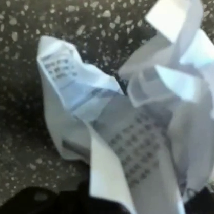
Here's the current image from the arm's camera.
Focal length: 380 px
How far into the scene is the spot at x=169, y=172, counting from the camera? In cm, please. I'd estimate 13cm.
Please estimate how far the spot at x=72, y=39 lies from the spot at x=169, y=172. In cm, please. About 7cm apart.
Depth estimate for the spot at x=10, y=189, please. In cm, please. Estimated at 18cm.
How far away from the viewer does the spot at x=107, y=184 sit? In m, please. About 0.12m.
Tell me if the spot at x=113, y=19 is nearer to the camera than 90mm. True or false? False.
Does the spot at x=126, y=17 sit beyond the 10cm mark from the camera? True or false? True.
